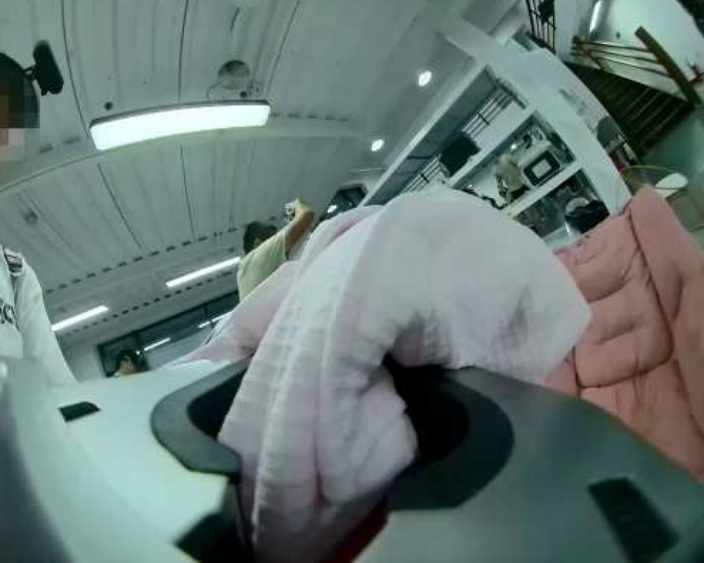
<question>Is it more than 70 cm from the camera to the spot at column 141, row 184? True or false?</question>
<answer>True</answer>
<question>What's the z-distance of the cloth at column 364, row 319 from the camera? Answer in cm. If something is missing from the image, reply "None".</question>
<answer>Roughly 7 cm.</answer>
<question>How far back from the lens is the spot at column 264, row 158? Answer in cm.</question>
<answer>196 cm or so.</answer>
